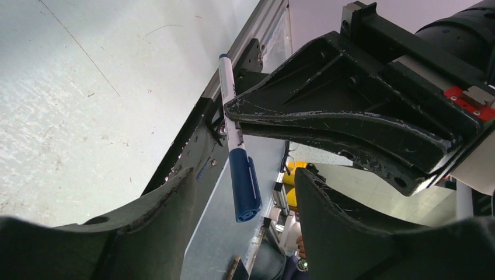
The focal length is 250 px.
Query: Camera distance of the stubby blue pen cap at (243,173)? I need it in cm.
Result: 14cm
